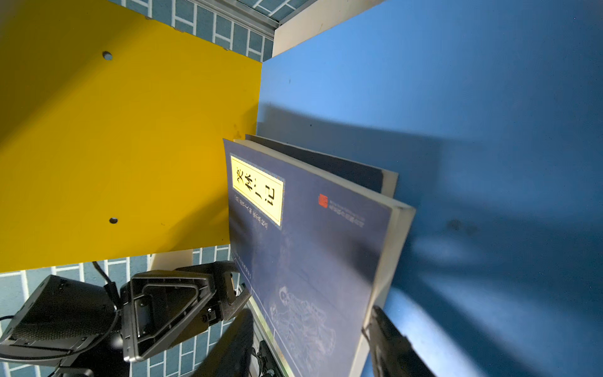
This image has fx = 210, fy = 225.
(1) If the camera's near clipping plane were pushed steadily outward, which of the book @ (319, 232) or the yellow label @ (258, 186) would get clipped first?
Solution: the book
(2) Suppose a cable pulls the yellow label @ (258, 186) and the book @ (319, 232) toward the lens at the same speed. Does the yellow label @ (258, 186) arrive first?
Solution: no
